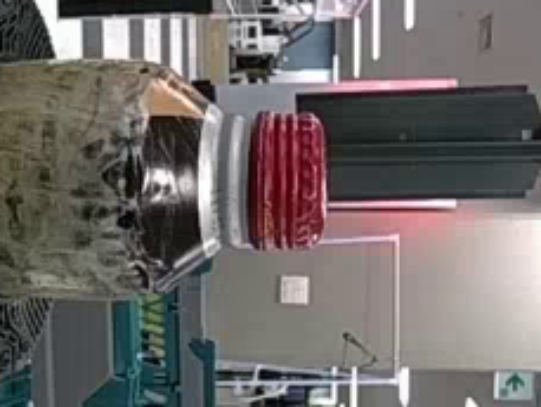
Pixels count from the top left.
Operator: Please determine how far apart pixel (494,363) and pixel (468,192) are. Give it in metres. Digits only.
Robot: 1.08
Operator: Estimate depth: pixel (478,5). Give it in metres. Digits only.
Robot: 4.24
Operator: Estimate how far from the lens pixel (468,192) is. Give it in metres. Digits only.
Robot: 1.62
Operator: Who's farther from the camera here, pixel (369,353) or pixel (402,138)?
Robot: pixel (369,353)
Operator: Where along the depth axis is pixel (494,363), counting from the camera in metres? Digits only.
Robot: 2.33
